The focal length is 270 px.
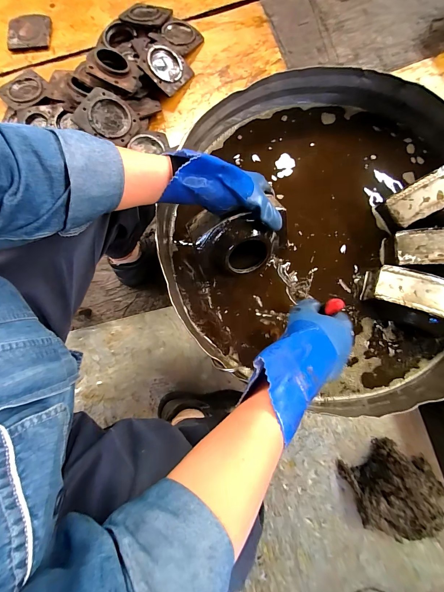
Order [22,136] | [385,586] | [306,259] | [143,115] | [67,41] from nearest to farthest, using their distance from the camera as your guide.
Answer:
[22,136]
[306,259]
[385,586]
[143,115]
[67,41]

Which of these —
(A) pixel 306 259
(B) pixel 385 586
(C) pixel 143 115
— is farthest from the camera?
(C) pixel 143 115

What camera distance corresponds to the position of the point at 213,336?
49.9 cm

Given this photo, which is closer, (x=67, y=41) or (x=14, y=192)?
(x=14, y=192)

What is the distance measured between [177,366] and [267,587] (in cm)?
52.8

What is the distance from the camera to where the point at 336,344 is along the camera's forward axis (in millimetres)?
331

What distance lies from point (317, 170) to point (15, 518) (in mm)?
582

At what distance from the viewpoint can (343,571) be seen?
690 mm

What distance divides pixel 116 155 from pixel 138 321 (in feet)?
1.74

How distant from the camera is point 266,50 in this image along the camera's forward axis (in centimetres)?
84.9

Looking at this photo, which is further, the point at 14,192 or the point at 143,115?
the point at 143,115

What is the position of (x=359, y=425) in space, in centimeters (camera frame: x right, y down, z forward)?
(35.0, 31.8, 73.4)

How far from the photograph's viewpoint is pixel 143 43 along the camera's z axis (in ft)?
2.77

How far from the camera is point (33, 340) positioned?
27.1 cm

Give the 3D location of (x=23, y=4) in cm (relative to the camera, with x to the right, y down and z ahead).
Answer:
(-77.8, -115.0, 96.4)

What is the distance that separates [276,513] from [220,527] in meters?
0.61

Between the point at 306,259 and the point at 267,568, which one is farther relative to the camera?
the point at 267,568

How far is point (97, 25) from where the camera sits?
899 mm

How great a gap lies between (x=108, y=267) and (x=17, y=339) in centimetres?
58.7

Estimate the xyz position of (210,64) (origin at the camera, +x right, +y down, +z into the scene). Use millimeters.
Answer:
(-38, -798, 858)

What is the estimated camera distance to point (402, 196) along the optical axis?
438 mm

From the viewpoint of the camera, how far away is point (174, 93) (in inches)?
32.85

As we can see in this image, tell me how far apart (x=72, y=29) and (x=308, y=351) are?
1374mm
